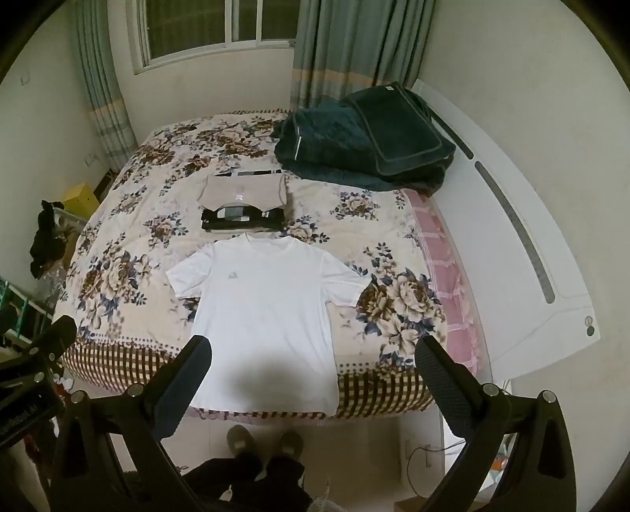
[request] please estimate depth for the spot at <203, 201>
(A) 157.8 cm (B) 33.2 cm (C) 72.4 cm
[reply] C
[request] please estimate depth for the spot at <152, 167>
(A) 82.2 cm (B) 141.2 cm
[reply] A
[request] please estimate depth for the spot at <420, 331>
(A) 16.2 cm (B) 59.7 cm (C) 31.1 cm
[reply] B
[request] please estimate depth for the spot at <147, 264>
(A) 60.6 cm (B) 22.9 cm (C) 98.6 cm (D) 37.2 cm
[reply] A
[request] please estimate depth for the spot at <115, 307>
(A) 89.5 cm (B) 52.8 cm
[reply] B
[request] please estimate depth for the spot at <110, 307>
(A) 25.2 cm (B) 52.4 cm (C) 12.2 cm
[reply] B
